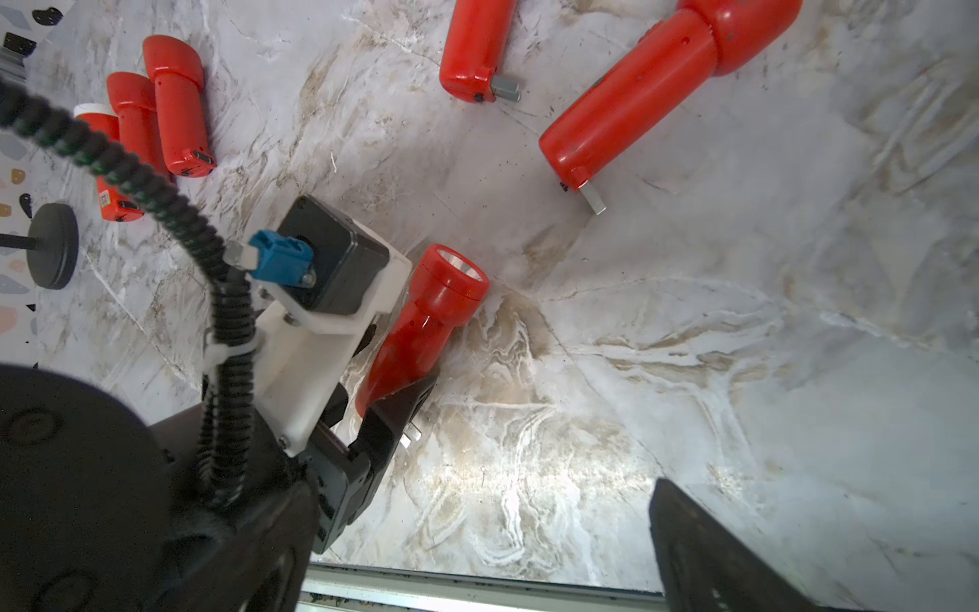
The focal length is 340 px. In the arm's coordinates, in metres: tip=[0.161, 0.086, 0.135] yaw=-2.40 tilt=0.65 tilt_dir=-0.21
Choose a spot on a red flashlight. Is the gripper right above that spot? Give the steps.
Red flashlight: at (450, 285)
Going straight down, the gripper lands at: (568, 403)
Offset right in the picture ≈ -0.058 m
Offset up in the picture ≈ 0.065 m
Picture right, in the arm's axes = (cos(yaw), sin(yaw)) = (cos(-2.40), sin(-2.40)) = (-0.737, -0.675)
Picture up, in the arm's axes = (-sin(yaw), cos(yaw)) = (0.675, -0.737)
Move = offset right × picture right + offset up × picture up = -0.058 × (-0.737, -0.675) + 0.065 × (0.675, -0.737) = (0.087, -0.009) m
New position = tip + move = (0.161, 0.086) + (0.087, -0.009) = (0.248, 0.077) m
Length of the move = √(0.087² + (-0.009)²) = 0.087 m
Lined up (within 0.02 m)? 0.087 ≥ 0.02, so no
